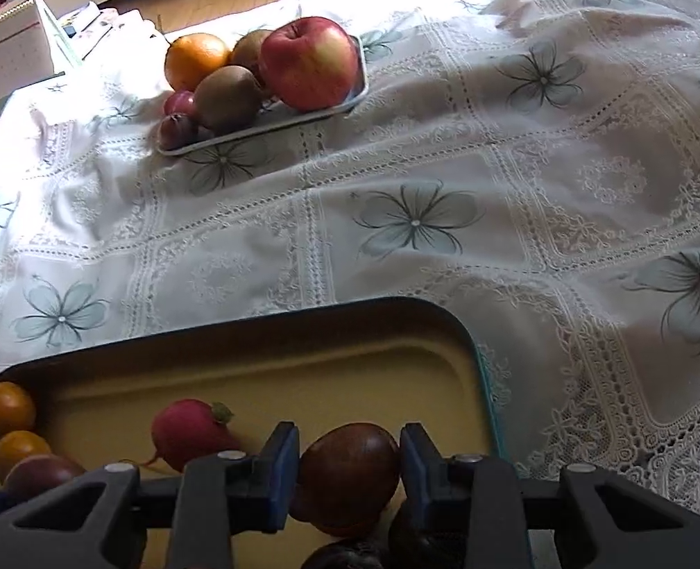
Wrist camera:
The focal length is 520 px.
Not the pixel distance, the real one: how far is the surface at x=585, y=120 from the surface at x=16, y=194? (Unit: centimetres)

52.3 centimetres

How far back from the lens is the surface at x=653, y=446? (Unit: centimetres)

18.1 centimetres

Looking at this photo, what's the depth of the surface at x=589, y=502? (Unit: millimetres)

71 millimetres

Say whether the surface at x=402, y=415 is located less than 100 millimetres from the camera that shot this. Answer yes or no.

no

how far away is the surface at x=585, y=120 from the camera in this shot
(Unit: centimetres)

33.8 centimetres

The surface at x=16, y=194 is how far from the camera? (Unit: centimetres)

44.5 centimetres

